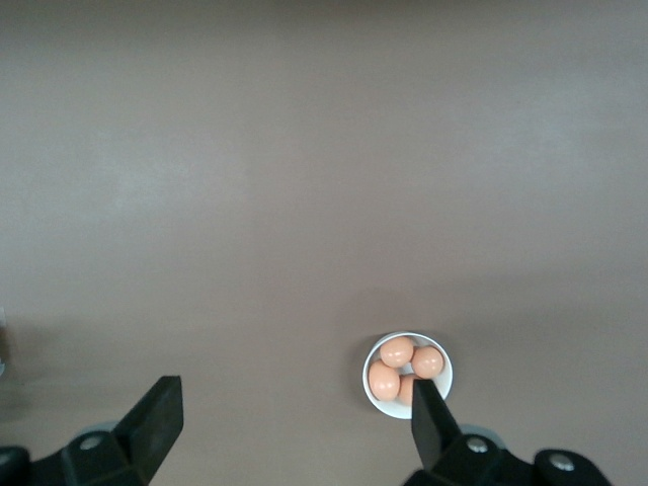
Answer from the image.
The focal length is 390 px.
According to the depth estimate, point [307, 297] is 556 millimeters from the camera.
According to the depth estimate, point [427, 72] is 527 millimeters from the camera.
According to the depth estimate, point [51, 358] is 570 millimeters from the camera.
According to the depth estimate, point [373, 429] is 570 millimeters from the camera.
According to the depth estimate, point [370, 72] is 528 millimeters from the camera.
